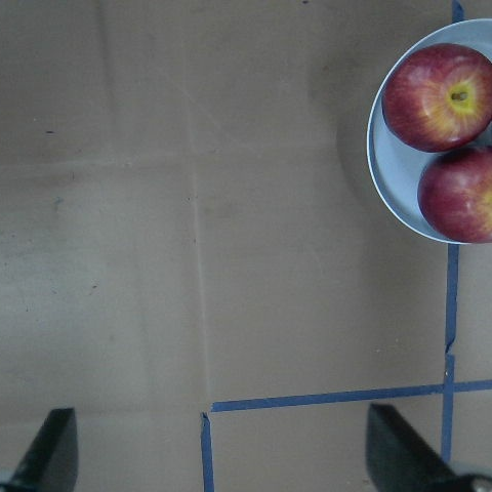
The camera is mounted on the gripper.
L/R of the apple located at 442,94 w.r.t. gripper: right
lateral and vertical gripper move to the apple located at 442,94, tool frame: right 17.0 centimetres / up 14.7 centimetres
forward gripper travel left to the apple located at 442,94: 19.3 centimetres
